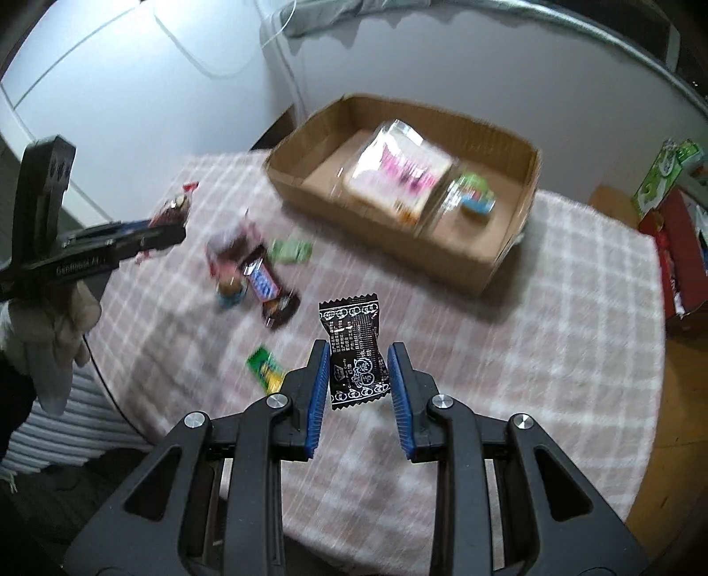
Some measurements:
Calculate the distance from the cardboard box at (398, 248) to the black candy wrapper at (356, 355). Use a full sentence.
The 3D distance between the cardboard box at (398, 248) and the black candy wrapper at (356, 355) comes to 0.130 meters.
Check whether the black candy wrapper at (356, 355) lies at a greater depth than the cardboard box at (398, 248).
No
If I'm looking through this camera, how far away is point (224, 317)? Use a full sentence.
Point (224, 317) sits 0.260 meters from the camera.
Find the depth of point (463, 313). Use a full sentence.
The camera sees point (463, 313) at a depth of 0.217 meters.
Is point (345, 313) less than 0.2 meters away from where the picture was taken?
Yes
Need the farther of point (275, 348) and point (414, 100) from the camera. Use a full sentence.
Of point (275, 348) and point (414, 100), the one sitting further away is point (414, 100).
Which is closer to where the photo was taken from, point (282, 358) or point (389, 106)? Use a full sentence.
Checking point (282, 358) against point (389, 106), the one with less depth is point (282, 358).
